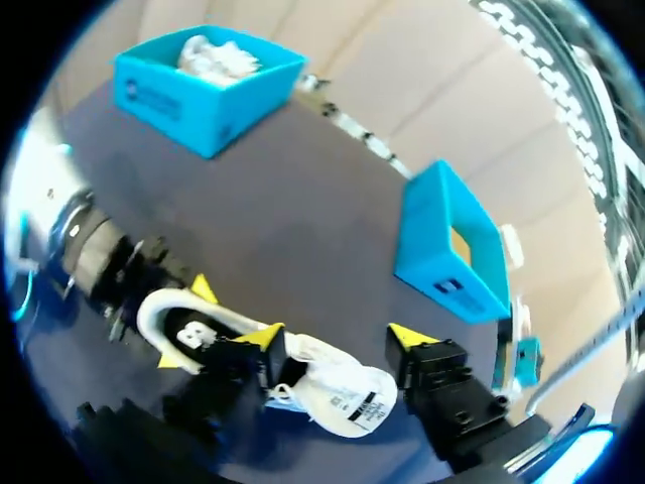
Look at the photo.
Question: Camera-to-spot at 237,186 range, in mm?
Answer: 311

Question: The spot at 363,157 further away than the spot at 218,146?
Answer: Yes

Question: Which is farther out, the spot at 314,131 or the spot at 196,250?
Answer: spot at 314,131

Question: What distance is the spot at 334,269 from the camera at, in mm?
Answer: 354

